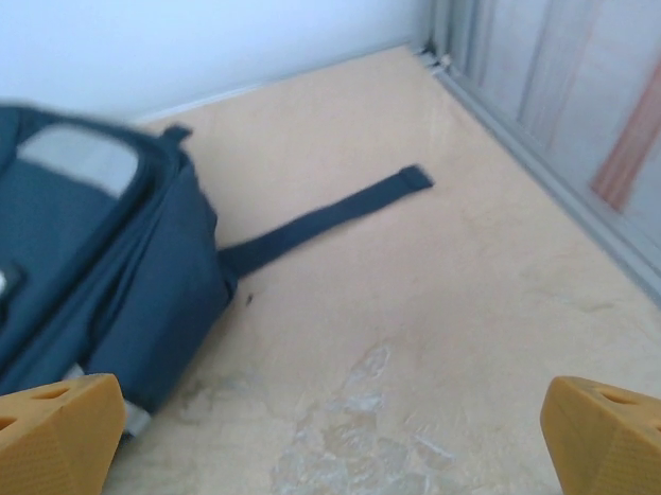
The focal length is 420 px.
The distance between the lens and the point at (x=342, y=289) is 0.268m.
The z-distance from the camera to the point at (x=649, y=20) is 0.259m.
Along the camera's viewing axis, the point at (x=123, y=39) is 0.401m out.
The point at (x=383, y=54) appears at a camera distance of 0.469m.
Out of the point at (x=3, y=155) and the point at (x=278, y=57), the one further from the camera is the point at (x=278, y=57).
